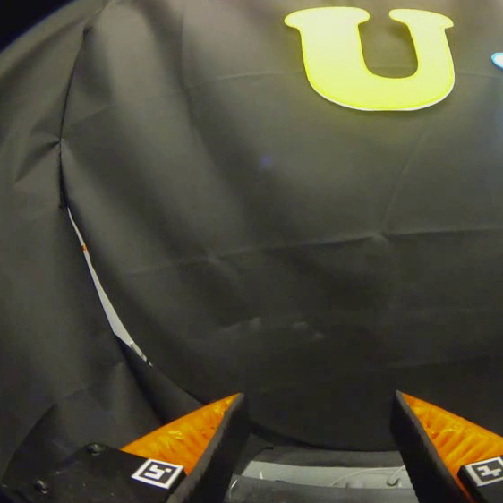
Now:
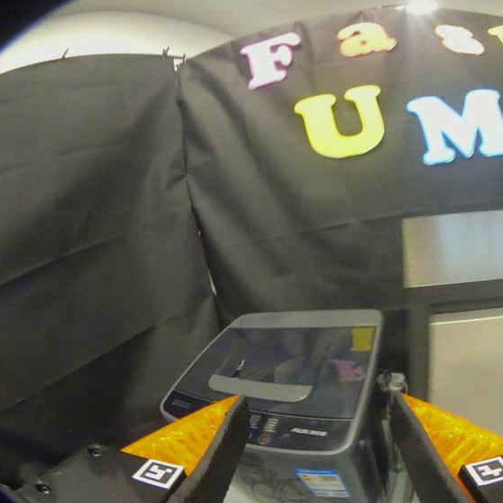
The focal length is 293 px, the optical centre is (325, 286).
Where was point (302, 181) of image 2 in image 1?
[293, 124]
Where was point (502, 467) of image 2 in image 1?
on the gripper
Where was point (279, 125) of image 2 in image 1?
[274, 61]
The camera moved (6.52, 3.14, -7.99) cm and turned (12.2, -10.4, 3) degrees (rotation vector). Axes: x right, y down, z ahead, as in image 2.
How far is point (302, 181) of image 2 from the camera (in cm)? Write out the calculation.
Same point in image 1: (293, 124)
Lens distortion: too large to triangulate
Depth by eye: about 59.2 cm
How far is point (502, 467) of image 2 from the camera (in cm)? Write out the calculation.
Same point in image 1: it moves with the camera, so can't triangulate
Depth by eye: about 5.9 cm
